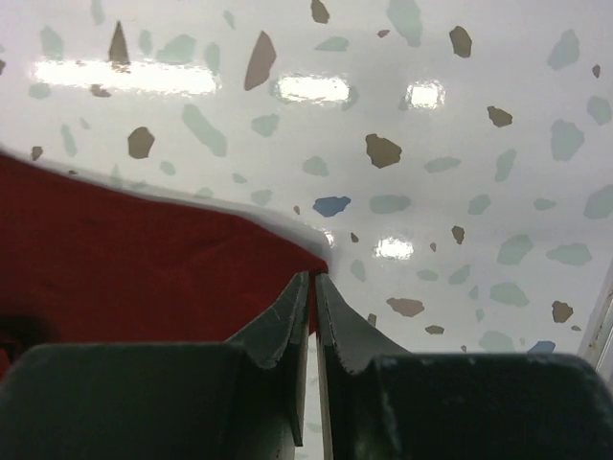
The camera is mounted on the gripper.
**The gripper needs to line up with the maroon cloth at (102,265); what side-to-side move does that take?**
13.0 centimetres to the left, more or less.

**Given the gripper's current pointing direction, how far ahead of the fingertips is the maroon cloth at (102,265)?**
About 5.2 centimetres.

